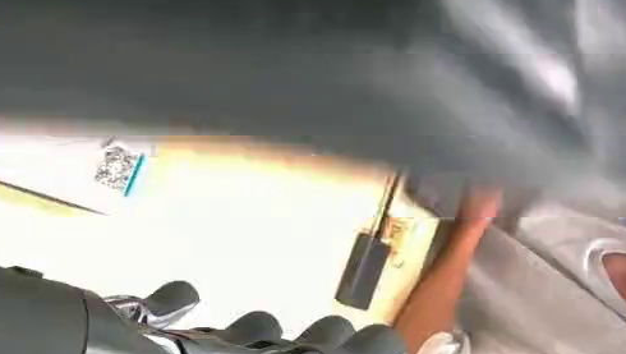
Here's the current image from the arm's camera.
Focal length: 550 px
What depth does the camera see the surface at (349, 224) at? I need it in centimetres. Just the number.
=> 50.6
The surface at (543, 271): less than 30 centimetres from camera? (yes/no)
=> No
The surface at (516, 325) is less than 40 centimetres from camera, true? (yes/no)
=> No
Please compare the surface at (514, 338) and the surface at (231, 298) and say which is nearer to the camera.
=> surface at (231, 298)
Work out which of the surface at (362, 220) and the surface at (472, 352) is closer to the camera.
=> surface at (362, 220)
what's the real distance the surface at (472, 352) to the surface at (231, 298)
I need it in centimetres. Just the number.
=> 33.6
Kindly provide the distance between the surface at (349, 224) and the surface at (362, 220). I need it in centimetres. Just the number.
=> 2.4
